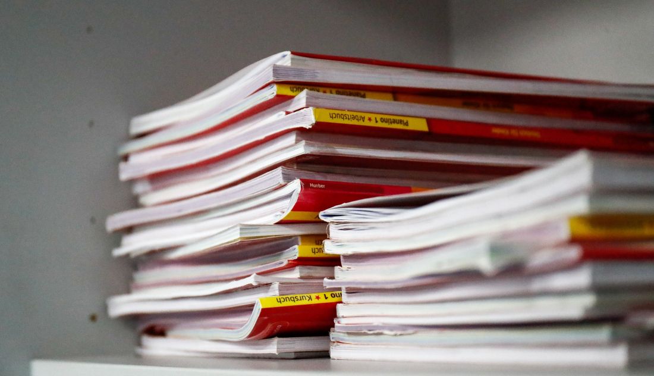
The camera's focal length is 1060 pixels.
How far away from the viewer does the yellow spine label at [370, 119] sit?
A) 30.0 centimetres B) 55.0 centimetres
B)
